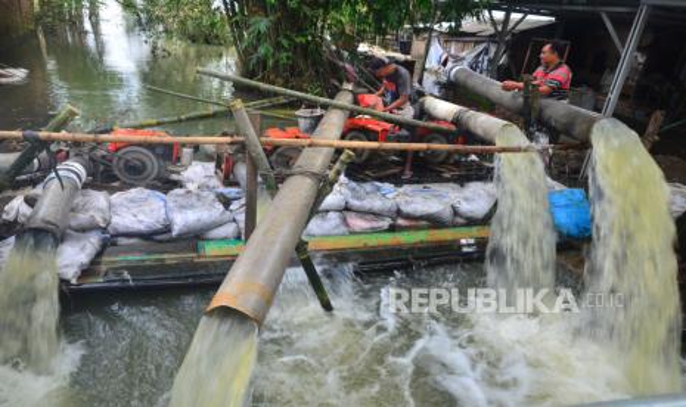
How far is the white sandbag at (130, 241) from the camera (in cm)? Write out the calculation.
Edge pixels: (110, 241), (146, 241)
Real span: about 37.1 cm
Span in the image = 146 - 110 = 36 px
Focal length: about 470 px
Depth = focal length * real span / span in the image = 470 * 37.1 / 36 = 484.4 cm
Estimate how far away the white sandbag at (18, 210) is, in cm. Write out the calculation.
Edge pixels: (3, 209), (32, 209)
Real span: about 29.9 cm
Span in the image = 32 - 3 = 29 px
Depth = focal length * real span / span in the image = 470 * 29.9 / 29 = 484.6 cm
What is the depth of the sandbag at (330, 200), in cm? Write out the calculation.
Edge pixels: (318, 207), (345, 206)
Real span: about 31.2 cm
Span in the image = sqrt((345 - 318)^2 + (207 - 206)^2) = 27 px
Depth = focal length * real span / span in the image = 470 * 31.2 / 27 = 543.1 cm
